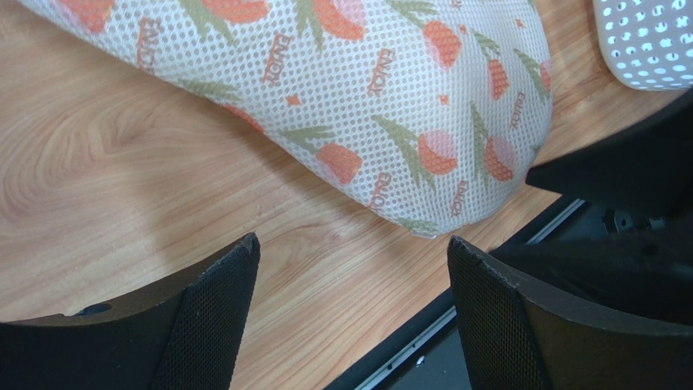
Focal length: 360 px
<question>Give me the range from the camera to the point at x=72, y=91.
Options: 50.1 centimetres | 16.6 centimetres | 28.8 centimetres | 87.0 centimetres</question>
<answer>16.6 centimetres</answer>
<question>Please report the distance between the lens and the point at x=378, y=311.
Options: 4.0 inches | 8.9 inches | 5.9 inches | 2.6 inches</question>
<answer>8.9 inches</answer>
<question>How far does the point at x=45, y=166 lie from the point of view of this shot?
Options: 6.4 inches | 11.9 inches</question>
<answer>6.4 inches</answer>
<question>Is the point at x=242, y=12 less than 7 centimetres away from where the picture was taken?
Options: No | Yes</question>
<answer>No</answer>
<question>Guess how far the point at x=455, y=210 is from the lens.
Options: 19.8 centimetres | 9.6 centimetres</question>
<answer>19.8 centimetres</answer>
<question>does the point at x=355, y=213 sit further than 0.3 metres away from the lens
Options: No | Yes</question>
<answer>No</answer>
